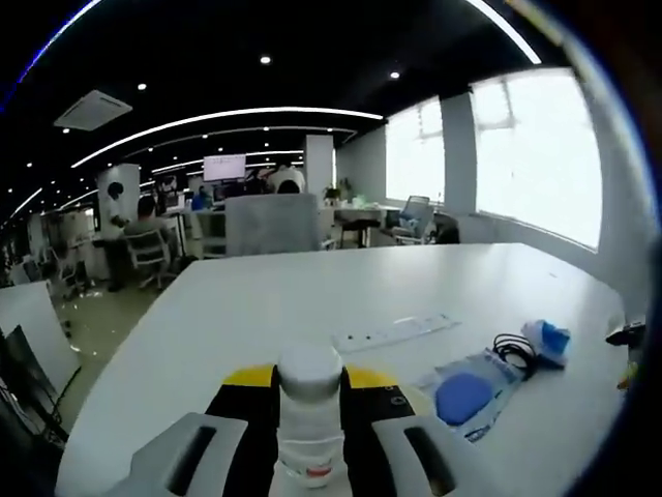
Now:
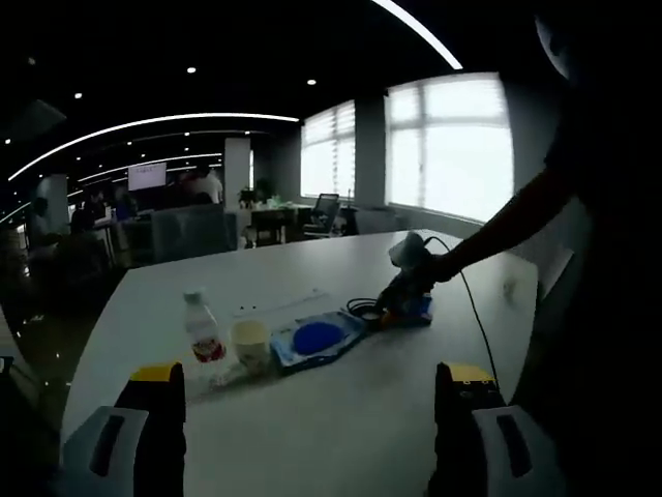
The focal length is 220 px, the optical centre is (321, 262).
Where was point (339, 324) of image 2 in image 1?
[490, 376]
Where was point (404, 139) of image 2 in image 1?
[494, 140]
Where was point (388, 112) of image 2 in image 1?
[475, 110]
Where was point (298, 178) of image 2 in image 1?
[383, 179]
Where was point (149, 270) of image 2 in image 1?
[217, 263]
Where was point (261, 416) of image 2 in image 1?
out of view
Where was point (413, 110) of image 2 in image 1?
[501, 108]
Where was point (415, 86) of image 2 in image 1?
[500, 82]
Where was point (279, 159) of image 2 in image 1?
[363, 159]
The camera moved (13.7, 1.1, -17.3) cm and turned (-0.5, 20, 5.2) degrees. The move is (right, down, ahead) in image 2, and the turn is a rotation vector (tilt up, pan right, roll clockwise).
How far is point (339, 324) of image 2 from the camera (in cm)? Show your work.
Same point in image 1: (490, 376)
Lens distortion: too large to triangulate
Estimated depth ≈ 47.8 cm
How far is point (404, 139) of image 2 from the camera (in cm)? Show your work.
Same point in image 1: (494, 140)
Lens distortion: too large to triangulate
Estimated depth ≈ 245.1 cm
